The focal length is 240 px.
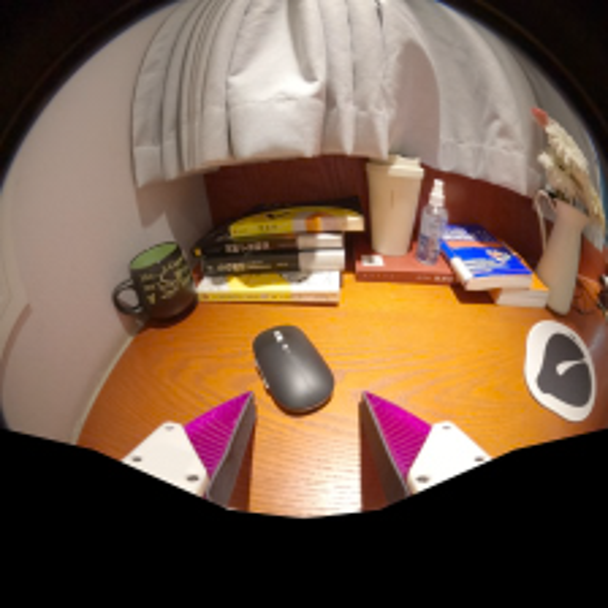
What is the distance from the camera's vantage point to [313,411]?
19.8 cm

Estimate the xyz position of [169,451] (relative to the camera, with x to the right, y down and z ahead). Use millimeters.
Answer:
(-59, 65, 75)

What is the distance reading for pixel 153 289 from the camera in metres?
0.26

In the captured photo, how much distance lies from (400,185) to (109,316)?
1.482 ft

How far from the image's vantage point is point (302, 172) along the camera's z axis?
42.0 centimetres

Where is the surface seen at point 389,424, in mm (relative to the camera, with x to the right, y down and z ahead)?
(46, 66, 110)

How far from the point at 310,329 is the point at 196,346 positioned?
0.14 m

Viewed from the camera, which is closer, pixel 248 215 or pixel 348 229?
pixel 348 229

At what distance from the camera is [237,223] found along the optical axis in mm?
357

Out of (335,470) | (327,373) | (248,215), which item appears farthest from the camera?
(248,215)

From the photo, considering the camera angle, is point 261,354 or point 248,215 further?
point 248,215

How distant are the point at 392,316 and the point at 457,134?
37.8cm

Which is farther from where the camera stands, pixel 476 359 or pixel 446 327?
pixel 446 327

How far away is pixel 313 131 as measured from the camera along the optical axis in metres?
0.19

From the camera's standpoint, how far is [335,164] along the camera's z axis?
0.40 metres

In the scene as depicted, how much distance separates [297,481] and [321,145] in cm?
34.7

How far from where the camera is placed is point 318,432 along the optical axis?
18.0 centimetres

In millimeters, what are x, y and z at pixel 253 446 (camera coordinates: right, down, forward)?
(-43, 122, 172)

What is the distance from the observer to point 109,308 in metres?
0.25

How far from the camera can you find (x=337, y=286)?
1.003ft

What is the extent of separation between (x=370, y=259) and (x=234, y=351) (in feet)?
0.81

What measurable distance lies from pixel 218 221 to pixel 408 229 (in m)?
0.41

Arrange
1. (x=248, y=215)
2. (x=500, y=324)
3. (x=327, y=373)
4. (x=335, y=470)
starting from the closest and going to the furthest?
(x=335, y=470) < (x=327, y=373) < (x=500, y=324) < (x=248, y=215)
